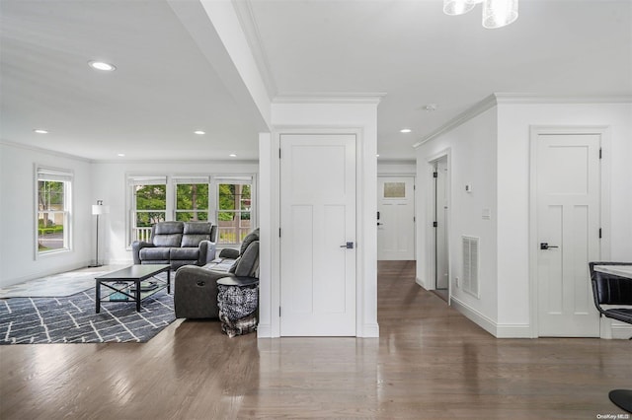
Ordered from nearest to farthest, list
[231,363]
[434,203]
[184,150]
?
[231,363]
[434,203]
[184,150]

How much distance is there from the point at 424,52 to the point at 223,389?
2.94m

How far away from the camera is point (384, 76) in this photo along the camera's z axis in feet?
9.12

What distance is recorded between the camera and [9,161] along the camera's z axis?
5430mm

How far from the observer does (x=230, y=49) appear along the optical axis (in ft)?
5.44

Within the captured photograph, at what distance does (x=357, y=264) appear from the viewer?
330cm

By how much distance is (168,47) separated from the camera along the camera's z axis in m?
2.28

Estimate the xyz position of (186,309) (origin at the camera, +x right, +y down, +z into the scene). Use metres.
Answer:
(-1.55, 1.19, 3.76)

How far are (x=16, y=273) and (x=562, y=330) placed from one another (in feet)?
26.8

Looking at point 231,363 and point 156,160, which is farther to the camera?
point 156,160

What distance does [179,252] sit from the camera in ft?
22.0

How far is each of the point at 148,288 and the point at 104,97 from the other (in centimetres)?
262

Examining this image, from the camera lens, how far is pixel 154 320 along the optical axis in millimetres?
3754

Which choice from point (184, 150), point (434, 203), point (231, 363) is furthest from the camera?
point (184, 150)

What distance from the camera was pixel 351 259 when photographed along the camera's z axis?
10.9 ft

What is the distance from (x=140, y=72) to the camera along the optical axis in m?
2.70

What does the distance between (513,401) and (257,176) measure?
6708mm

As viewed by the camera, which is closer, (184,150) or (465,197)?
(465,197)

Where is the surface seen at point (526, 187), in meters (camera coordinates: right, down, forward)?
(2.20, -0.23, 3.27)

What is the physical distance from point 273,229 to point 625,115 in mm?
3863

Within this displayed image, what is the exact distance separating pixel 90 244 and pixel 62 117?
4.54 m

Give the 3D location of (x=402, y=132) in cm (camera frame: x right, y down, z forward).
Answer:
(136, -122, 493)

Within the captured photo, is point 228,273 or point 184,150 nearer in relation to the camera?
point 228,273
